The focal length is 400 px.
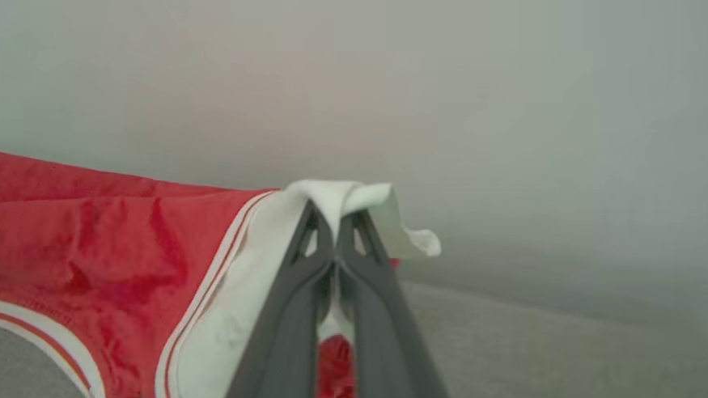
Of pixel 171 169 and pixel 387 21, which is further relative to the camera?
pixel 171 169

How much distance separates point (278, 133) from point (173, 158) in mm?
133

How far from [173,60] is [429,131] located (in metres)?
0.233

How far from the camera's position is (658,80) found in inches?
11.42

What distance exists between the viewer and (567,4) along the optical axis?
0.864ft

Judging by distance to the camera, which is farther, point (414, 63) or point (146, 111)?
point (146, 111)

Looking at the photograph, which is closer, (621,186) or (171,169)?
(621,186)

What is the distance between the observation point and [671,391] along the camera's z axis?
0.757 ft

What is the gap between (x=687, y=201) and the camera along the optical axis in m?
0.362

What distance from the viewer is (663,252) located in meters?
0.413

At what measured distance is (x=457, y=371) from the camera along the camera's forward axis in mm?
229

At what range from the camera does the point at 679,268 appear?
1.370ft

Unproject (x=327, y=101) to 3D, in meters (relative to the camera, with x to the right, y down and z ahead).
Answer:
(-0.024, -0.085, 0.340)

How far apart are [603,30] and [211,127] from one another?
0.333 metres

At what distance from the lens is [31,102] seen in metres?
0.389

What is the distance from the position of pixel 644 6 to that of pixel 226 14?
29.4 cm

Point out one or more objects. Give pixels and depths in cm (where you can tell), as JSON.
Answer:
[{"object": "shirt", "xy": [60, 236]}, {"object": "pale wall", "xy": [544, 57], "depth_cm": 29.1}]

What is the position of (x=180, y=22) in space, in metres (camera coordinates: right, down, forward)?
(-0.141, -0.144, 0.306)
